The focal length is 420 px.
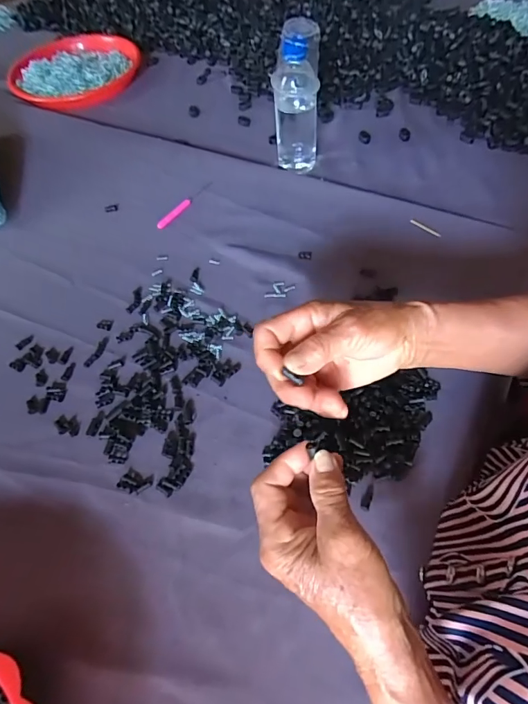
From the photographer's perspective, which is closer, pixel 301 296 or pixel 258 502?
pixel 258 502

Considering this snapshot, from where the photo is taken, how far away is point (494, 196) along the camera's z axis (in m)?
0.602

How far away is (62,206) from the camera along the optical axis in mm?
647

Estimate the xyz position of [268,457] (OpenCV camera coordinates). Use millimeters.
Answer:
(5, 101, 399)

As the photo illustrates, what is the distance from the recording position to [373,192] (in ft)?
2.015

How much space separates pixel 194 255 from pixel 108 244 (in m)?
0.126

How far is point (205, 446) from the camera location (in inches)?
16.28

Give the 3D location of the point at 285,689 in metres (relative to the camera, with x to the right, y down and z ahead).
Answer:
(0.016, 0.250, 0.305)

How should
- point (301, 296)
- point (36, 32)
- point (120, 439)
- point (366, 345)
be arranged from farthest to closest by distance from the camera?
point (36, 32) > point (301, 296) > point (120, 439) > point (366, 345)

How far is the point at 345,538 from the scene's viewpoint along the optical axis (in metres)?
0.227

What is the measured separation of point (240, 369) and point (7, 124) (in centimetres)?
69.0

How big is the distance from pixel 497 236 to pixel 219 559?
0.526 metres

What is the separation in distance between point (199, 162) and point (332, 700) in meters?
0.694

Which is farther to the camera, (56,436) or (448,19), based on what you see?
(448,19)

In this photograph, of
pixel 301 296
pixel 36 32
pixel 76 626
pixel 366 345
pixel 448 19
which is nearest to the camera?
pixel 366 345

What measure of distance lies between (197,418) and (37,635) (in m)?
0.218

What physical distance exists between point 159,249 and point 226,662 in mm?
464

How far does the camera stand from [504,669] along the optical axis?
19.5cm

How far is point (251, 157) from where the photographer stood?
2.289ft

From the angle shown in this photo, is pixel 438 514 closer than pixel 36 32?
Yes

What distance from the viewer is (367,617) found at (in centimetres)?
21.4

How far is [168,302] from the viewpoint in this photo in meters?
0.519

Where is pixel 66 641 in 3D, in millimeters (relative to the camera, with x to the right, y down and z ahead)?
(-157, 231, 333)
